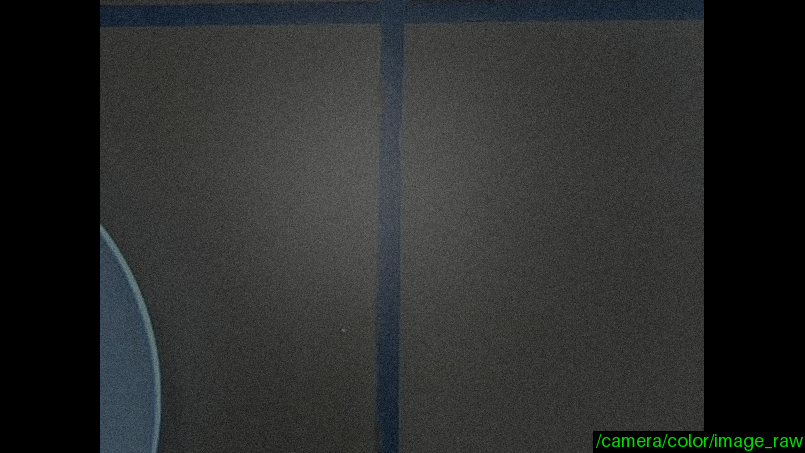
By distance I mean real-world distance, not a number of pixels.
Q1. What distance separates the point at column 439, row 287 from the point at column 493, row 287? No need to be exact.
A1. I get 1 inch.

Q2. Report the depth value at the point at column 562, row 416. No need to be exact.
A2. Roughly 14 inches from the viewpoint.

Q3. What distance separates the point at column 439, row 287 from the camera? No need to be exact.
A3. It's about 14 inches away.

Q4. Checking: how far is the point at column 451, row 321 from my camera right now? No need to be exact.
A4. About 14 inches.

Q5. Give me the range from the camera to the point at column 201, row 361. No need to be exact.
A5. 14 inches, roughly.

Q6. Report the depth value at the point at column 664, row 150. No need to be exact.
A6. The camera is 13 inches from the point at column 664, row 150.

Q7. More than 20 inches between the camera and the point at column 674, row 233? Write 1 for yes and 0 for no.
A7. 0

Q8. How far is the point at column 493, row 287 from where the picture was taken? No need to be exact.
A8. Approximately 14 inches.

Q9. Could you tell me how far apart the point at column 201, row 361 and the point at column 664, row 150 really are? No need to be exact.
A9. Looks like 9 inches.

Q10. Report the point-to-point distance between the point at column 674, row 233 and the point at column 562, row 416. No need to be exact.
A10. Straight line: 4 inches.

